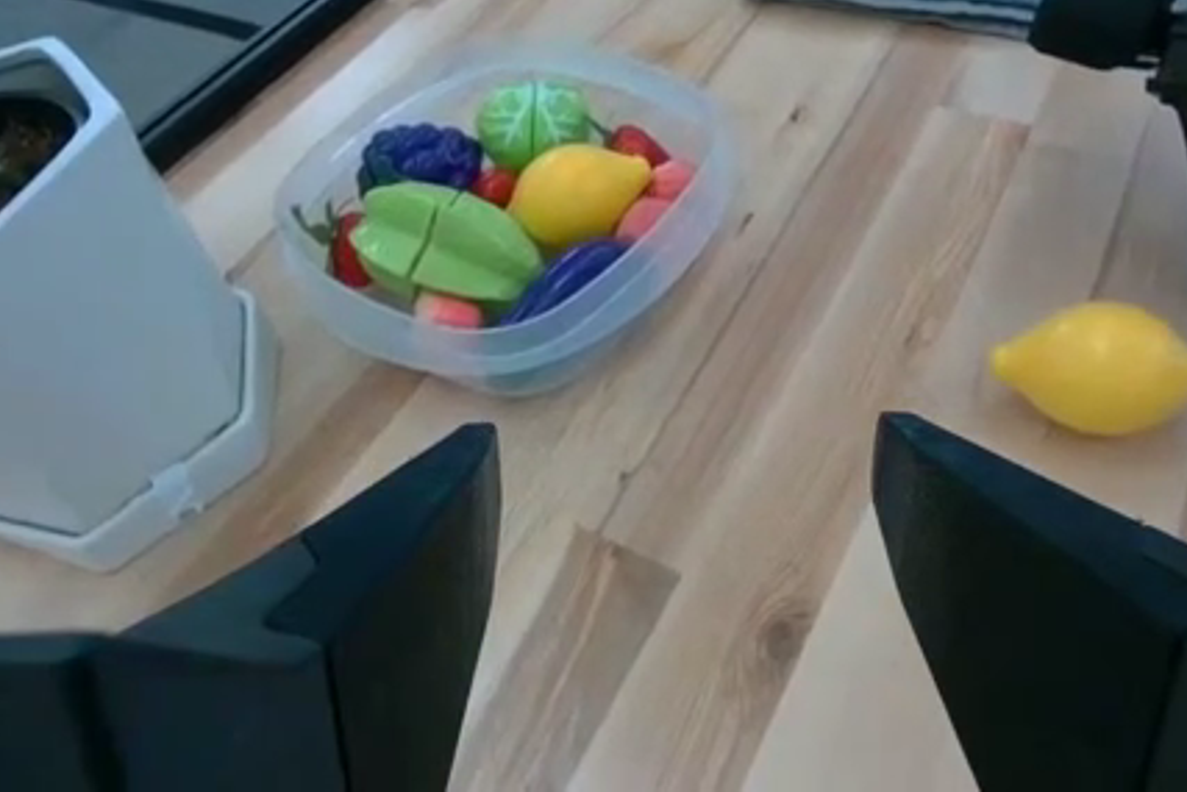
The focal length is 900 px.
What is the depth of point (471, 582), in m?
0.091
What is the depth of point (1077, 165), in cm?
38.7
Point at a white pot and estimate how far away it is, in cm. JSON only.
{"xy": [43, 384], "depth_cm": 26.7}
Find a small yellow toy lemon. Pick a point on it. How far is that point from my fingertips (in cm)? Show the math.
Where the fingertips would meet: at (682, 458), depth ≈ 11.0 cm
Small yellow toy lemon: at (1104, 370), depth ≈ 28.4 cm
Ahead = object depth - fingertip depth = 28.4 - 11.0 = 17.4 cm
Right of the fingertips ≈ 15.0 cm
Down from the fingertips ≈ 0.3 cm
Total distance = √(ahead² + right² + down²) = √(17.4² + 15.0² + 0.3²) = 23.0 cm
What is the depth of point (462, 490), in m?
0.086
